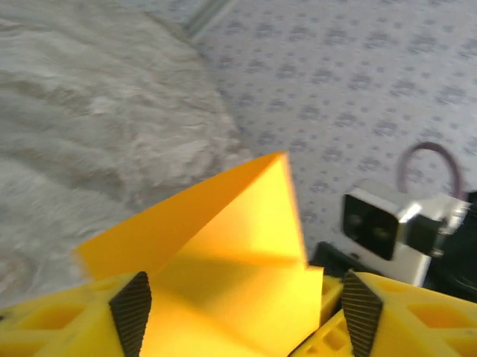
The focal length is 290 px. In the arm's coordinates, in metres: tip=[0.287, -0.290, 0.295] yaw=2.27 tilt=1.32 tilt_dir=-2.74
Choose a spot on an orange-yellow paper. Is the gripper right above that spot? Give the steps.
Orange-yellow paper: pixel (242, 290)
Going straight down, the gripper lands at: (182, 310)
Error right in the image ≈ 0.024 m
Error up in the image ≈ 0.013 m
Image right, in the arm's axes = (cos(yaw), sin(yaw)) = (cos(2.27), sin(2.27)) = (-0.644, 0.765)
Image up, in the arm's axes = (-sin(yaw), cos(yaw)) = (-0.765, -0.644)
Move = error right × image right + error up × image up = 0.024 × (-0.644, 0.765) + 0.013 × (-0.765, -0.644) = (-0.025, 0.010) m
Goal = tip + move = (0.287, -0.290) + (-0.025, 0.010) = (0.262, -0.280) m
Length of the move = √((-0.025)² + 0.010²) = 0.027 m
Lined up (within 0.02 m)? 0.027 ≥ 0.02, so no
